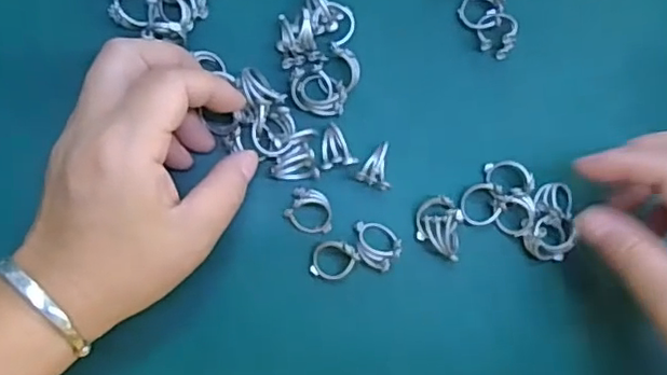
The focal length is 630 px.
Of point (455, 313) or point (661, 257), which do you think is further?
point (455, 313)

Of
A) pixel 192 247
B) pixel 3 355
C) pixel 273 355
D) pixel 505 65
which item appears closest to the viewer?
pixel 3 355

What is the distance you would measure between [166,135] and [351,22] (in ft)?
0.395

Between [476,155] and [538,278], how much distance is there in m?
0.072

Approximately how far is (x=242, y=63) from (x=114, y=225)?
111 mm

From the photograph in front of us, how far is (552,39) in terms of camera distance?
34.3cm

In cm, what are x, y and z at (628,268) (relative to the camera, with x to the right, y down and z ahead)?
(13.0, 3.6, 27.9)

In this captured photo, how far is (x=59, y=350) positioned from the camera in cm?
24.6

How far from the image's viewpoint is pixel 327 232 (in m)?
0.311

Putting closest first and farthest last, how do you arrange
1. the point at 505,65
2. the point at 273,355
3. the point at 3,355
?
the point at 3,355, the point at 273,355, the point at 505,65

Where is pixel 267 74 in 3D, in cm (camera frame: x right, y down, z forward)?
(-3.3, -5.6, 31.4)

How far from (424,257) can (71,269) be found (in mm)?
167

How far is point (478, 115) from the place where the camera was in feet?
1.104

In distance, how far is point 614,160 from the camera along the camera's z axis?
0.946 ft

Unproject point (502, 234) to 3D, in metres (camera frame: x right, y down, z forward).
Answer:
(0.087, 0.024, 0.326)

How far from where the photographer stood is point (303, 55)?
0.313 metres

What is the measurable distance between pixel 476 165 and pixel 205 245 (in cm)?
15.0

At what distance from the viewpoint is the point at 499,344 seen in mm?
327

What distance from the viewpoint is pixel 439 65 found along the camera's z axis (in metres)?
0.334

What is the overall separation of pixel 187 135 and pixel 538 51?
0.191m

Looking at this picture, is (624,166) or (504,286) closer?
(624,166)

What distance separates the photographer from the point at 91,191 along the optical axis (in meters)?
0.240

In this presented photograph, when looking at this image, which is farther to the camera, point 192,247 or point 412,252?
point 412,252
